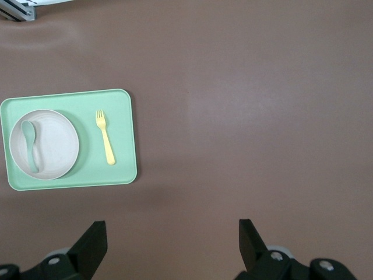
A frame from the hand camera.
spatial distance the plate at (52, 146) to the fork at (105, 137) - 15.8 cm
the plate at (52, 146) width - 18.8 cm
